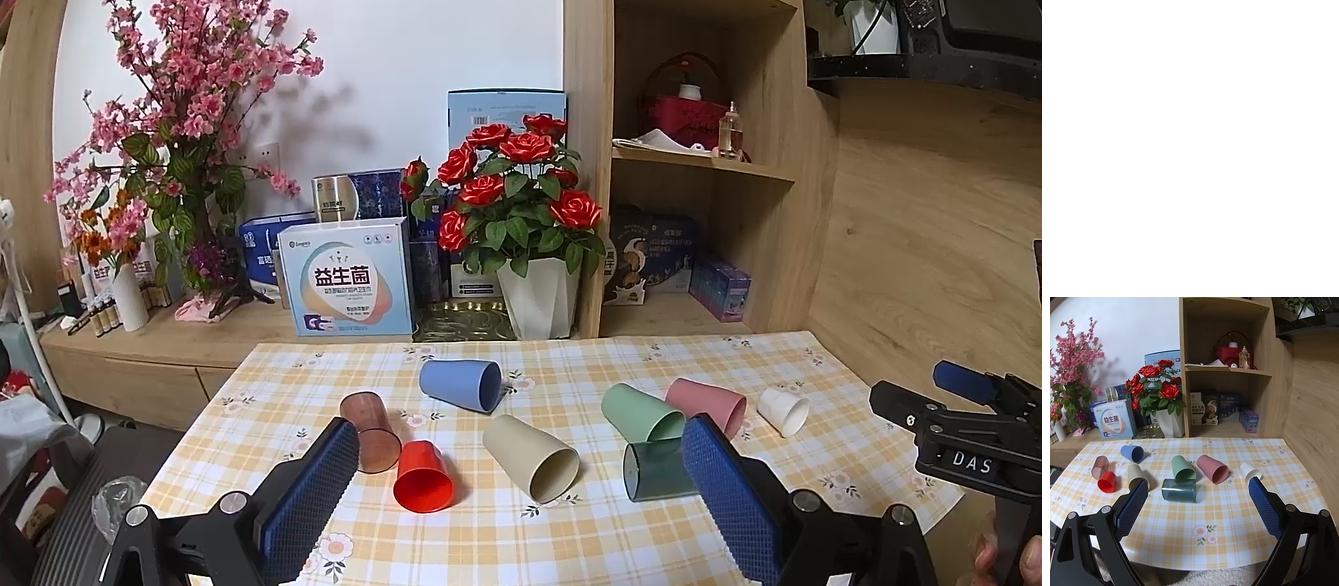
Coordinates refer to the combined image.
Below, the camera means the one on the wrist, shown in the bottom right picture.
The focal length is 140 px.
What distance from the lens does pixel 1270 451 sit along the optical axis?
583 millimetres

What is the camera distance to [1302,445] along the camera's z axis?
1.598 feet

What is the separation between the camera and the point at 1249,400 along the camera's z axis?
874 mm

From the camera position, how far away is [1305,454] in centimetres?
46.7

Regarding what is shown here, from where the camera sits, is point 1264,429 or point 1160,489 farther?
point 1264,429

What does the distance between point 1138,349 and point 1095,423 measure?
0.72 metres

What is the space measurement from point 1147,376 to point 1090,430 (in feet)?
2.98

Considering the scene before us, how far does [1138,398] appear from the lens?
1.912ft

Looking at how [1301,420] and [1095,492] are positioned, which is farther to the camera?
[1301,420]

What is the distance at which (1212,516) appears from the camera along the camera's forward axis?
1.103ft

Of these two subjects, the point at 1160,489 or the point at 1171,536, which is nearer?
the point at 1171,536

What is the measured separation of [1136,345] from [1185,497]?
1021mm

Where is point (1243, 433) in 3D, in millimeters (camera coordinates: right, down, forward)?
(291, -48, 787)

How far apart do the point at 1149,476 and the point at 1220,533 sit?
0.32 m

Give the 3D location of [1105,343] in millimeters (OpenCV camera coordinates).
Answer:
(-722, -793, 715)

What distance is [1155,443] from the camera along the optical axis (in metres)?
0.68

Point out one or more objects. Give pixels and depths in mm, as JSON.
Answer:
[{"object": "checked table", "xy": [1221, 519], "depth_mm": 324}, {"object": "teal cup", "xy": [1179, 491], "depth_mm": 353}, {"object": "rose pot", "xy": [1169, 426], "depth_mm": 695}]

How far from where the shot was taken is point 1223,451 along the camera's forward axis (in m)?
0.60
